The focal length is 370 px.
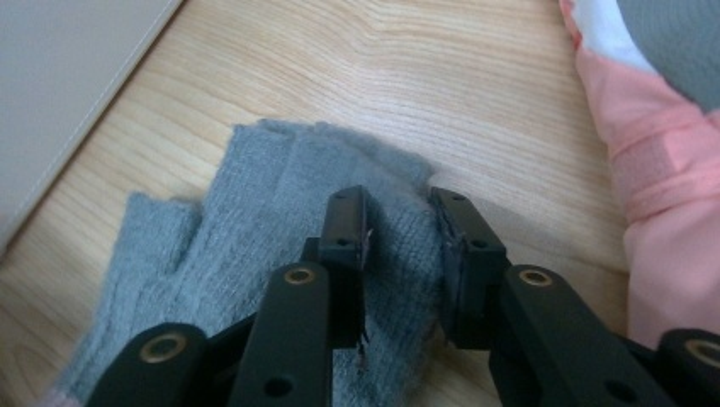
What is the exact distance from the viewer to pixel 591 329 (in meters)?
0.06

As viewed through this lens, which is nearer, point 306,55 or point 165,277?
point 165,277

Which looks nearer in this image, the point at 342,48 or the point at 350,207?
the point at 350,207

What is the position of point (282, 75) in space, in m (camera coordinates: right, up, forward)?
(-0.032, 0.053, 0.152)

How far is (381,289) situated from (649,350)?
5.1 cm

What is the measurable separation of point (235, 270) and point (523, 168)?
0.09 metres

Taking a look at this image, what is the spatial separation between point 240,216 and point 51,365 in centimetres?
10.1

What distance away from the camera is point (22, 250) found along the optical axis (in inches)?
6.33

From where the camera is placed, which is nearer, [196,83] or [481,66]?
[481,66]

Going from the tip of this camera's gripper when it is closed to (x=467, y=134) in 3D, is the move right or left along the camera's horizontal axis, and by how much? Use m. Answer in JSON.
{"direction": "right", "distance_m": 0.027}

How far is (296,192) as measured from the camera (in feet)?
0.37

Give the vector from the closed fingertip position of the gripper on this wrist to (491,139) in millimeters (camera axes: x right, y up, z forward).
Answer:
(34, 27, 8)

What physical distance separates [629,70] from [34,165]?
8.46 inches

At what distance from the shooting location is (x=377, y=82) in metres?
0.14

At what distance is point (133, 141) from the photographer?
0.16 meters

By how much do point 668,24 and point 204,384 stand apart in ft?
0.40

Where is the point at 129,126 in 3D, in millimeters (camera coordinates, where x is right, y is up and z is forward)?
(-104, 35, 166)

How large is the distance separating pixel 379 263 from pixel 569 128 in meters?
0.08

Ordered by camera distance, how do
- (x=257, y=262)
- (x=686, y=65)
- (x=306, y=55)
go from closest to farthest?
(x=686, y=65), (x=257, y=262), (x=306, y=55)

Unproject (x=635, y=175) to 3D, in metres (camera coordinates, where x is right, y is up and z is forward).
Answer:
(0.063, 0.006, 0.084)

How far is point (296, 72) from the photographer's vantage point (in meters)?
0.15

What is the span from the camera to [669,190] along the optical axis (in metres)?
0.07

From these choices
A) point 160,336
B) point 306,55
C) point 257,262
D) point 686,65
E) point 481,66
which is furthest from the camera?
point 306,55

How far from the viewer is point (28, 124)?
148mm

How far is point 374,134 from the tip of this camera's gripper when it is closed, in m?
0.04

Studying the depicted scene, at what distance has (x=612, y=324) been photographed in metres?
0.10

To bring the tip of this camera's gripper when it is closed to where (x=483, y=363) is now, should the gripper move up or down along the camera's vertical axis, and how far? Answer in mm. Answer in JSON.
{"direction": "down", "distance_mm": 38}
